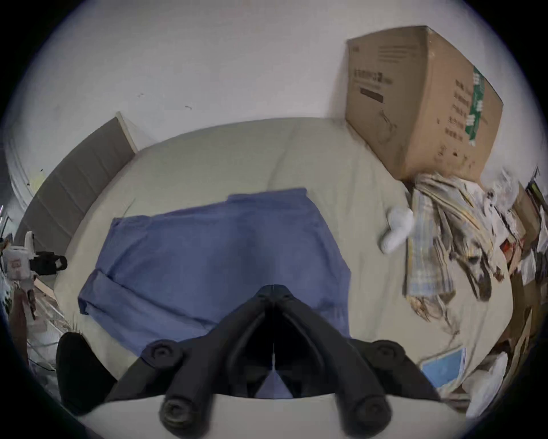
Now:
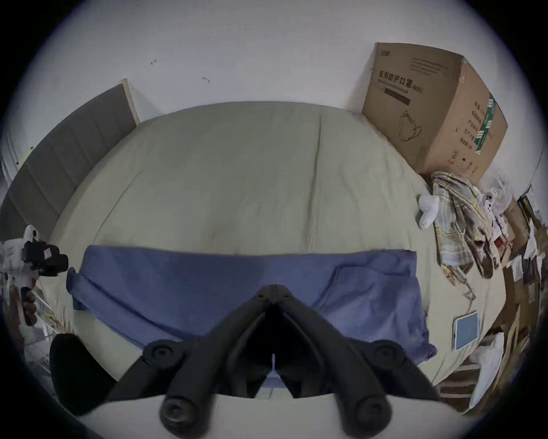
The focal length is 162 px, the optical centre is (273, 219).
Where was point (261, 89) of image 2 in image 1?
[240, 110]
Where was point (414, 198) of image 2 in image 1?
[382, 213]
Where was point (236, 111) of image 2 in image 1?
[214, 137]
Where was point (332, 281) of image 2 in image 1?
hidden
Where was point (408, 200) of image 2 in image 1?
[372, 218]
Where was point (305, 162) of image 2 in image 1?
[256, 189]
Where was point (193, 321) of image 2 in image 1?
[150, 324]
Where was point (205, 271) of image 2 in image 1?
[160, 289]
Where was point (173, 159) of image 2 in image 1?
[154, 194]
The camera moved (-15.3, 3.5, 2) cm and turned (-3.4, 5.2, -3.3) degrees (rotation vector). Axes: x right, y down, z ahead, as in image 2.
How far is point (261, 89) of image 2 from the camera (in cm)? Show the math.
In image 1: (240, 110)
Lens distortion: too large to triangulate
Estimated depth ≈ 70.5 cm
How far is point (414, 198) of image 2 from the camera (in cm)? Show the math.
In image 1: (382, 213)
Lens distortion: too large to triangulate
Estimated depth ≈ 32.7 cm
